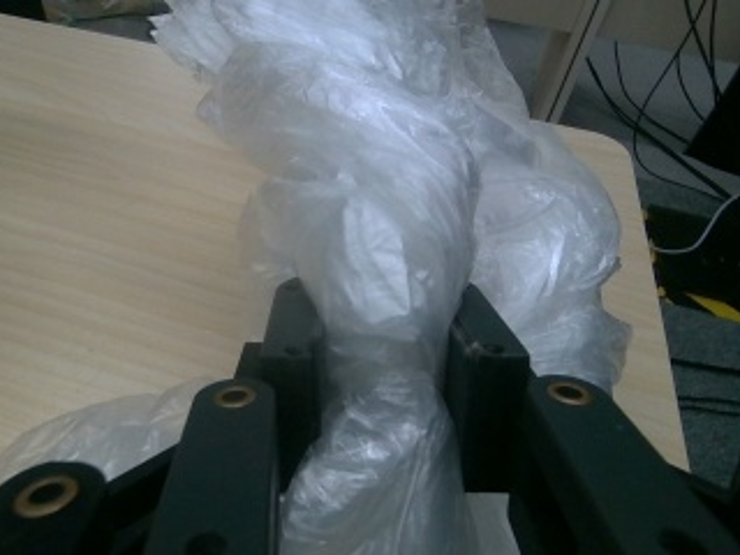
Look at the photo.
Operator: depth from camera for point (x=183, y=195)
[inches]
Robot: Looks like 10.9 in.
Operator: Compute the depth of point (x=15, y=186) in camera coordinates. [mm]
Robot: It's 267 mm away.
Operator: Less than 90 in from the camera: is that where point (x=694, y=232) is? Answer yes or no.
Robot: Yes
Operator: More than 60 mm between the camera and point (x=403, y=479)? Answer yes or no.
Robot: Yes
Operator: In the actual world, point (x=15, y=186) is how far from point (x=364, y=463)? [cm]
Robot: I'd say 28.7 cm.
